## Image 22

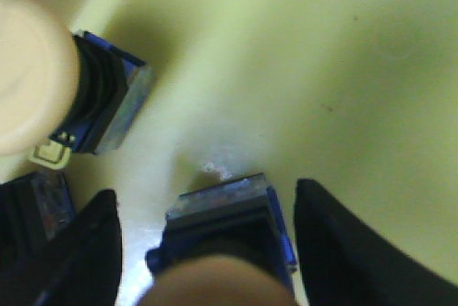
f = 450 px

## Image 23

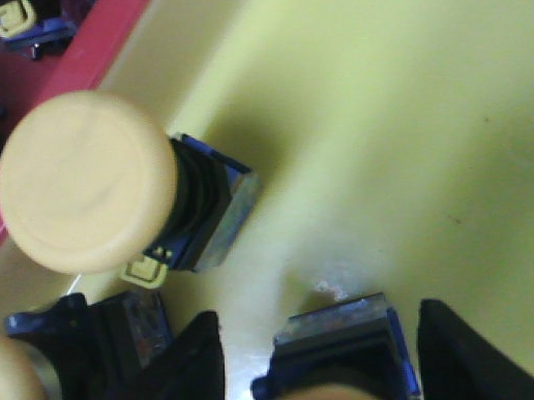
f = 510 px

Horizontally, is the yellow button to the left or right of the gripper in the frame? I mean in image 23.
left
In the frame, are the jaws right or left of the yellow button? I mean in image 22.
right
